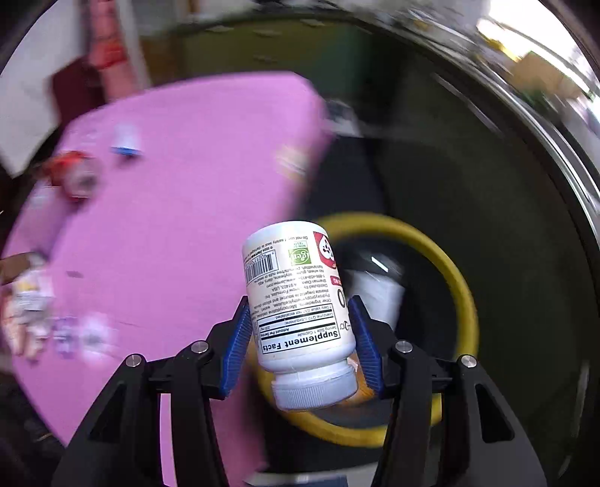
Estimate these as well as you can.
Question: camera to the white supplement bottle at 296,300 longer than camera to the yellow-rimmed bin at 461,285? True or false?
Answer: False.

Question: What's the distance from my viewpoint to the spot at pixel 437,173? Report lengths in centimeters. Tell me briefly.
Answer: About 58.8 centimeters.

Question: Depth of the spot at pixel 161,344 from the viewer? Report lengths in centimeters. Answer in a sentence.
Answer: I'd estimate 13.7 centimeters.

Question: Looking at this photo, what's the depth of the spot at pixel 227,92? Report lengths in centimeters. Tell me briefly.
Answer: Estimated at 28.5 centimeters.

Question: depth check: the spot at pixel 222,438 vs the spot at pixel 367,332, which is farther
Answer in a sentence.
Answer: The spot at pixel 222,438 is more distant.

